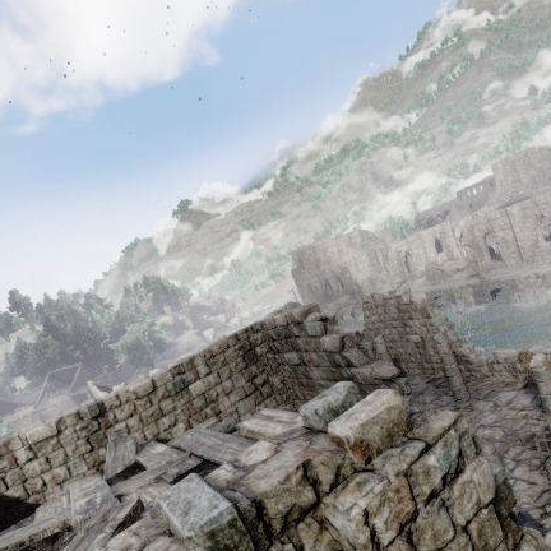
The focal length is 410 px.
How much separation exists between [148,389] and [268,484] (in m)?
9.64

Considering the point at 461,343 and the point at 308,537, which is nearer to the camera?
the point at 308,537

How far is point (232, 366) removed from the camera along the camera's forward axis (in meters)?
12.7

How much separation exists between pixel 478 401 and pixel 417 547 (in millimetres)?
16405

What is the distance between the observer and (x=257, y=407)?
12843 mm

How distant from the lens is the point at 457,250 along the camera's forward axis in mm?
59158

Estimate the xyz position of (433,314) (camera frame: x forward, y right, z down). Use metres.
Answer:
(20.00, 7.78, 2.05)

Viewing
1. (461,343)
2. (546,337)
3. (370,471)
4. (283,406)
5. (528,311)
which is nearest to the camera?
(370,471)

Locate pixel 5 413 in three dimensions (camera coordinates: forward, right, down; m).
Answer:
(55.45, -37.77, 19.66)

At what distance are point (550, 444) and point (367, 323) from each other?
12.5 meters

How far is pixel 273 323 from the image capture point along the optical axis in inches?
486

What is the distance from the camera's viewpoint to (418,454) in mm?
2748

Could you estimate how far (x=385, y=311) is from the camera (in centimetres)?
2257

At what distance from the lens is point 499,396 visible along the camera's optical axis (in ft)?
53.9

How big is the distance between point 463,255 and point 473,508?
207 feet

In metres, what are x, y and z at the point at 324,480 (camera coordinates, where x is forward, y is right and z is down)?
(2.67, 0.34, 1.43)

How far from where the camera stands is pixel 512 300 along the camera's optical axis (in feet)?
132

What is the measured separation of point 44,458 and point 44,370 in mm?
68890

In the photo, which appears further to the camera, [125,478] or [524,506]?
[524,506]

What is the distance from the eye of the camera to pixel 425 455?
2.76m

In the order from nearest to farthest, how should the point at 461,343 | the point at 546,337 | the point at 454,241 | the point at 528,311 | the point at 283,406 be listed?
the point at 283,406 < the point at 461,343 < the point at 546,337 < the point at 528,311 < the point at 454,241

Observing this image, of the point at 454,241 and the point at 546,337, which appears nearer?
the point at 546,337

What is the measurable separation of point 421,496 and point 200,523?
5.00ft
